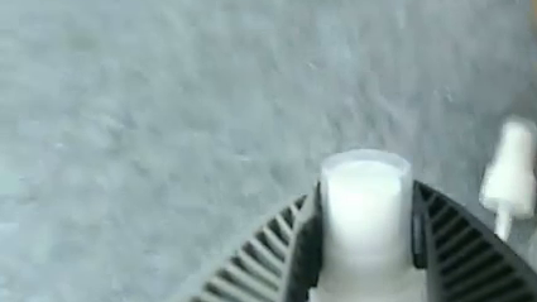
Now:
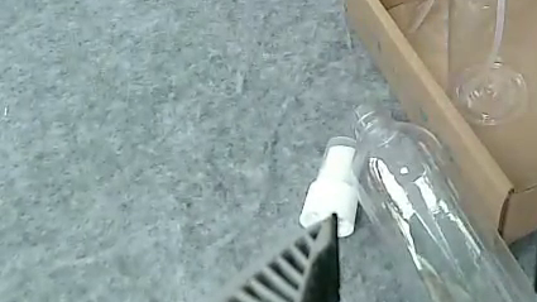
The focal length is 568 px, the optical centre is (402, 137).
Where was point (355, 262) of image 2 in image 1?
hidden
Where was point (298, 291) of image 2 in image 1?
on the gripper
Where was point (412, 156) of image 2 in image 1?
moved
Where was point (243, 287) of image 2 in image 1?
on the gripper
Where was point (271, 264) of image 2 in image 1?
on the gripper
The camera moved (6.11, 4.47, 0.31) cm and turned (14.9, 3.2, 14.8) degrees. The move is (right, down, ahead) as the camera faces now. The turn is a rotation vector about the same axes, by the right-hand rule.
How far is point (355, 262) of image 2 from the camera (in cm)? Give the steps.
Match in image 1: hidden, so can't triangulate
Depth by eye ~ 23.9 cm
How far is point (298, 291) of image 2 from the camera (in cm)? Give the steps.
Match in image 1: it moves with the camera, so can't triangulate
Depth by eye ~ 10.1 cm
